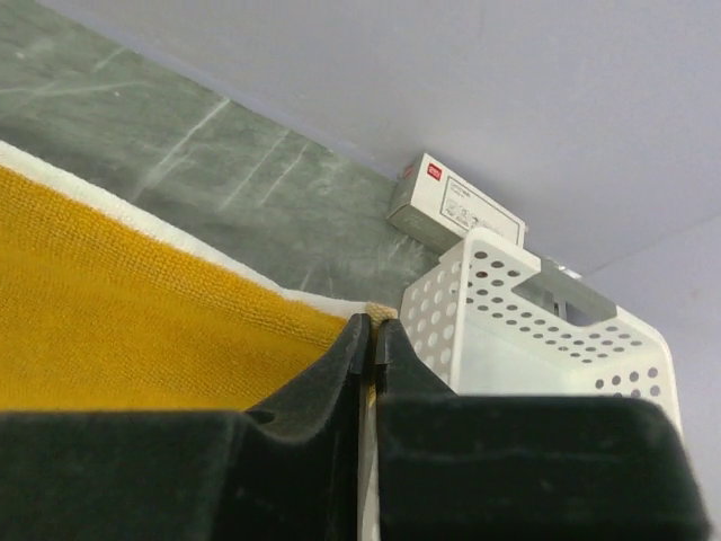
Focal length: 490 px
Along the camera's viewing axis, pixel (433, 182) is 37 centimeters out.
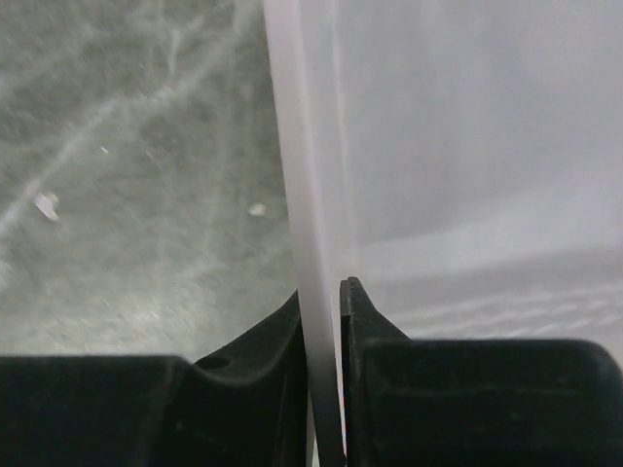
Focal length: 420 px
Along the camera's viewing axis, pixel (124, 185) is 17 centimeters out.
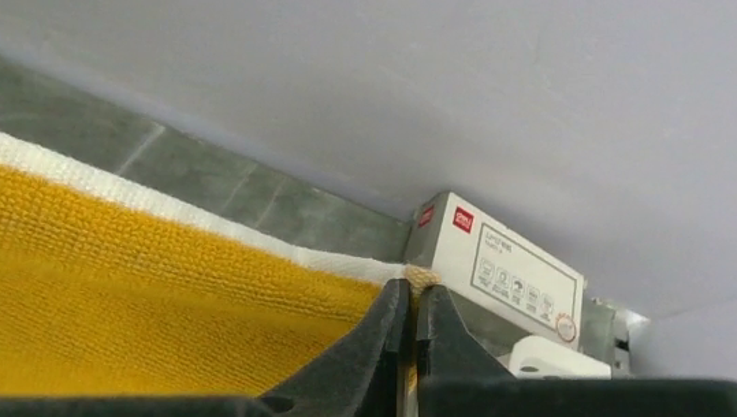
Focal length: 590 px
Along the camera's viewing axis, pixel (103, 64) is 28 centimeters out.
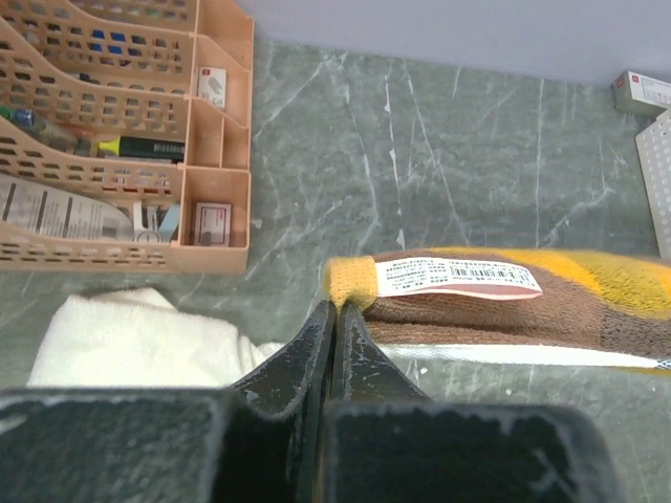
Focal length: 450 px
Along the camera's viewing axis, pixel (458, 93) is 67 centimeters out.
